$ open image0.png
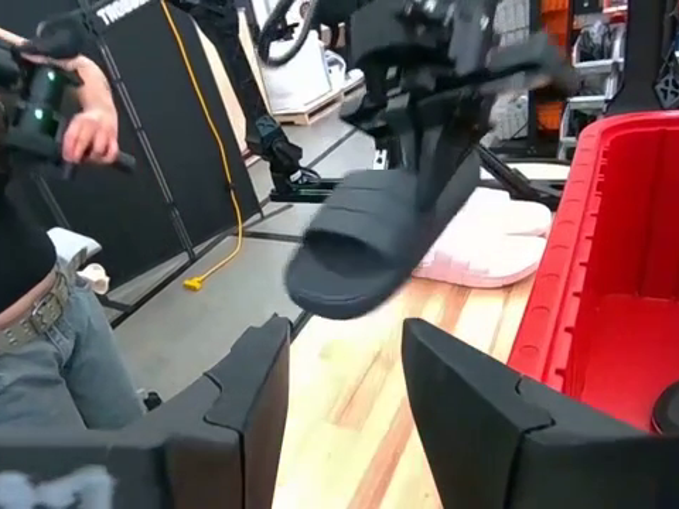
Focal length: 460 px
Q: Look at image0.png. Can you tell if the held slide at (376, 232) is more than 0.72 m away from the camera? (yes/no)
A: no
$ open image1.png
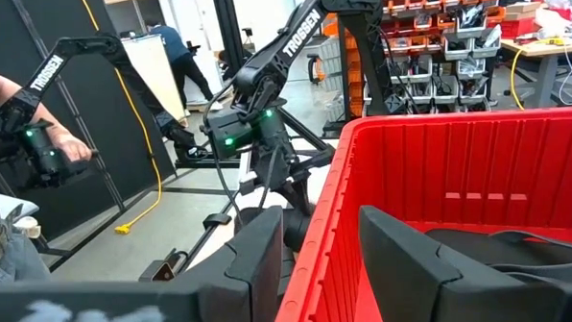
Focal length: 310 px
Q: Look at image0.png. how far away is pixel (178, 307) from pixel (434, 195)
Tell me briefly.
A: Looks like 2.08 m.
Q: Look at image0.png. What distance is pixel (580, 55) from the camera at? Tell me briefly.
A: 2.11 m.
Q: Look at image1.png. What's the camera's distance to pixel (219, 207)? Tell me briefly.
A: The camera is 2.25 m from pixel (219, 207).
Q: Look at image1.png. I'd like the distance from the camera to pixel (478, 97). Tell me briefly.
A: Its depth is about 2.08 m.
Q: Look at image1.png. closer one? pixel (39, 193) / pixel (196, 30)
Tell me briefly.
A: Pixel (39, 193), it seems.
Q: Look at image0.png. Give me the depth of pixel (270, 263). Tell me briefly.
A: Around 2.39 m.
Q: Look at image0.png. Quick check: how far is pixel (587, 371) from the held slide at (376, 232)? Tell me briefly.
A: 0.27 m
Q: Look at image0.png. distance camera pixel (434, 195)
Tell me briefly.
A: That's 0.35 m.
